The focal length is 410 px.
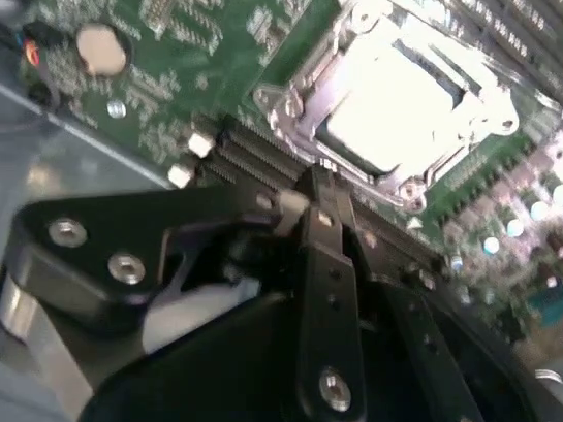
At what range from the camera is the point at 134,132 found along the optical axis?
198 millimetres

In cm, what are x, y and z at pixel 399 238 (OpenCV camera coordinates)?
(6.4, 1.5, 22.0)

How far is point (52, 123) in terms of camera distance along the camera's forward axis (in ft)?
0.62

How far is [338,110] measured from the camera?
0.574 ft

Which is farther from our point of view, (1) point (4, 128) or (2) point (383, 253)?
(1) point (4, 128)

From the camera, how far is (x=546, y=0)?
5.83 inches

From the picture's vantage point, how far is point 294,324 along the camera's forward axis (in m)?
0.07

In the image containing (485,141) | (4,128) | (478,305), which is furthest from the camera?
(478,305)

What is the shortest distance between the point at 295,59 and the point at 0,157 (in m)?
0.12

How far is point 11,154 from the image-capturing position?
16.6 cm

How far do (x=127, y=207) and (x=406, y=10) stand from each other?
0.428 ft

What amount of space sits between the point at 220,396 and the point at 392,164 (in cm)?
14.9

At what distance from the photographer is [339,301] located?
8.3 centimetres

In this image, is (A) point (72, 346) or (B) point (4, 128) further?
(B) point (4, 128)

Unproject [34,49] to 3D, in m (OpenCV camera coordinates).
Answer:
(-0.096, -0.063, 0.160)

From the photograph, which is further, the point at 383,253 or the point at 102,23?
the point at 102,23

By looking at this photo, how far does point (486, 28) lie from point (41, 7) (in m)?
0.18

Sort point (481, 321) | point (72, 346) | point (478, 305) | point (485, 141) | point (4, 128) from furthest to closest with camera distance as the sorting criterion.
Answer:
point (478, 305) → point (485, 141) → point (4, 128) → point (481, 321) → point (72, 346)

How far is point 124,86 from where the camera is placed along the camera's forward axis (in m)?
0.18

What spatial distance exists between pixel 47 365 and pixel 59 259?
1.9 cm

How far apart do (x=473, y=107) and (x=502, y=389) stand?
0.400 feet

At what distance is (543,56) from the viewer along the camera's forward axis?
0.523 ft

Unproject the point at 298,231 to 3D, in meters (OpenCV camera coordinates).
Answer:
(0.005, 0.006, 0.114)
